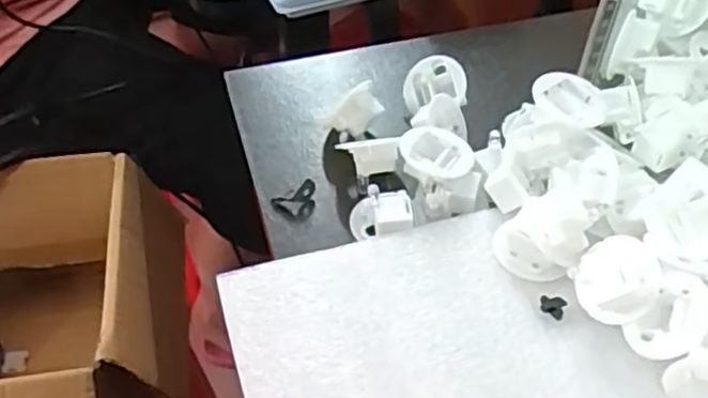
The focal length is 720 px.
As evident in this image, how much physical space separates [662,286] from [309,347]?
132 mm

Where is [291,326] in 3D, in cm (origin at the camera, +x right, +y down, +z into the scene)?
(-2.4, 4.9, 27.3)

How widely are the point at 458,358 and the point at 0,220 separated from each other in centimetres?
47.1

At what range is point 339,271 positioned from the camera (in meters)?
0.29

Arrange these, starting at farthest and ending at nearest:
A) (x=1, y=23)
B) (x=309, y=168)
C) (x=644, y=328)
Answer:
(x=1, y=23), (x=309, y=168), (x=644, y=328)

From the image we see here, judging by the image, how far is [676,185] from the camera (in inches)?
11.06

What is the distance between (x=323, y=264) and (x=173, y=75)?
48.7cm

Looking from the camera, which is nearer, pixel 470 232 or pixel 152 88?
pixel 470 232

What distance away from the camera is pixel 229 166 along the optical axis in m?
0.74

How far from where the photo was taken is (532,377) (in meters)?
0.26

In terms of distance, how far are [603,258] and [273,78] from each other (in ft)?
0.66

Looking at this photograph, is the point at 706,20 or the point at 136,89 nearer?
the point at 706,20

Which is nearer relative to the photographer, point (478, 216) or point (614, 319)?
point (614, 319)

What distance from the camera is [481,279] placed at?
0.943 ft

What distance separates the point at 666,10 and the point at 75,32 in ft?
1.90

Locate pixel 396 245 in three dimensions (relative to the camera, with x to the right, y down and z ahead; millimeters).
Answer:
(18, 19, 299)

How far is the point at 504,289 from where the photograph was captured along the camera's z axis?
0.933 ft

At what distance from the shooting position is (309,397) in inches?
9.97

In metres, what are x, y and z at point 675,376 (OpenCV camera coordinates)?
(0.109, 0.060, 0.243)

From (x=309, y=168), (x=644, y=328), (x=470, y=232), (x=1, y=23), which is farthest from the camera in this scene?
(x=1, y=23)

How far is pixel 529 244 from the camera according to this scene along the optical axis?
28.2 cm

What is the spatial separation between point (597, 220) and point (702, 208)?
39 millimetres

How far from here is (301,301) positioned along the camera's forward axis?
28.0 centimetres
